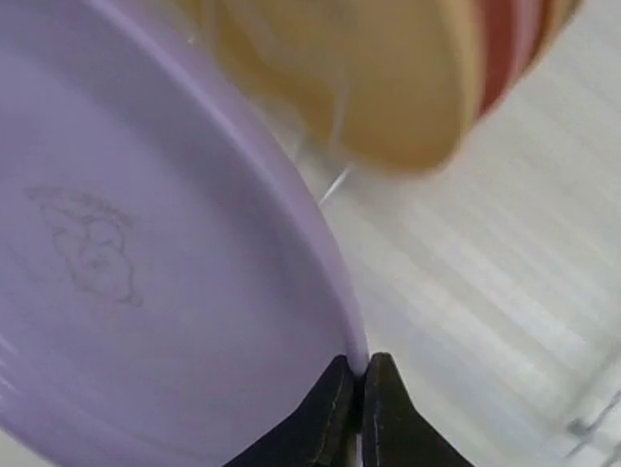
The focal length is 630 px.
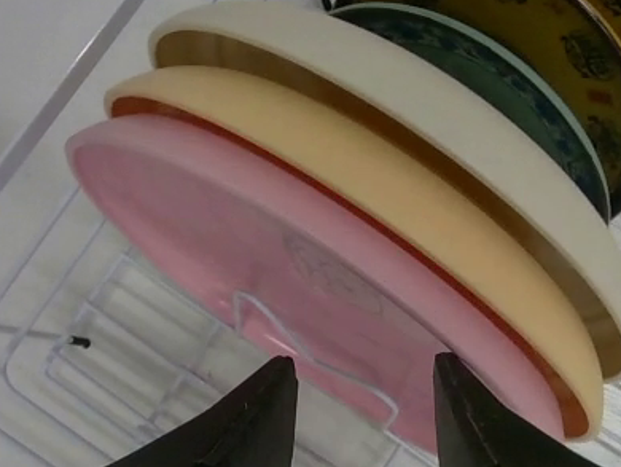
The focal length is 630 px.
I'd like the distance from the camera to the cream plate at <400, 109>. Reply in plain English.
The distance between the lens and the cream plate at <400, 109> is 141 mm.
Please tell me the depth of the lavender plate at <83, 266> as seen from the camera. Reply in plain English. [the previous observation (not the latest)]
The lavender plate at <83, 266> appears at a camera distance of 180 mm.
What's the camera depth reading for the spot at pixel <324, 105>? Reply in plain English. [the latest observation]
The depth of the spot at pixel <324, 105> is 152 mm.
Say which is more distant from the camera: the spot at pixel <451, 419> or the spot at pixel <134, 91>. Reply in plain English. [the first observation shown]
Measured from the camera, the farther of the spot at pixel <451, 419> and the spot at pixel <134, 91> is the spot at pixel <451, 419>.
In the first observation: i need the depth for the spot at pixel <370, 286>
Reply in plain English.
The camera's distance to the spot at pixel <370, 286> comes out to 360 mm.
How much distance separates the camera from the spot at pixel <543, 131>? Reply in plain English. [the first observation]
The depth of the spot at pixel <543, 131> is 369 mm.
